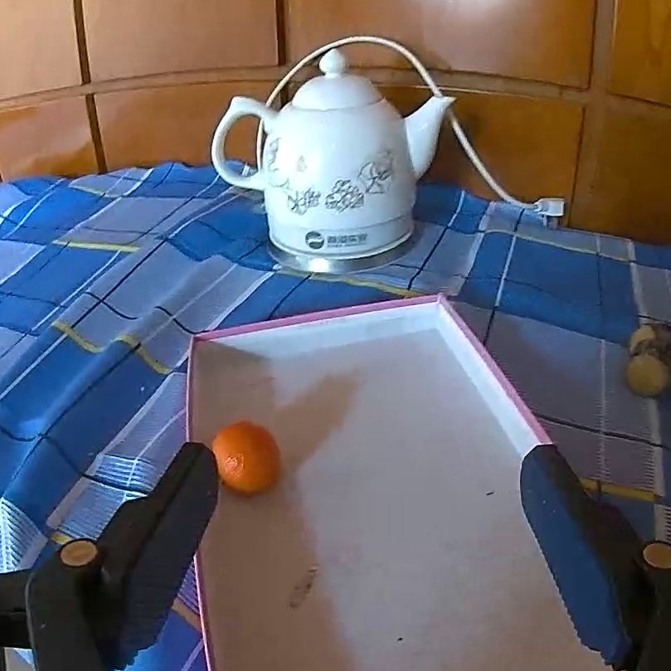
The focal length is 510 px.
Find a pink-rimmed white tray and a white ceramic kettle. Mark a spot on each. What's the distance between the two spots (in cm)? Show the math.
Pink-rimmed white tray: at (392, 646), depth ≈ 19.5 cm
White ceramic kettle: at (341, 159), depth ≈ 42.8 cm
Offset in the image plane ≈ 28.6 cm
Depth offset = 42.8 - 19.5 = 23.3 cm
Straight-line distance = √(offset in the image plane² + depth offset²) = √(28.6² + 23.3²) = 36.9 cm
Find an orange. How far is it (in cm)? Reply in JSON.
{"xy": [245, 451], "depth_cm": 25.5}
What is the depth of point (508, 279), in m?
0.455
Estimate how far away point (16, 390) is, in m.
0.323
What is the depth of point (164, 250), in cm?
49.2
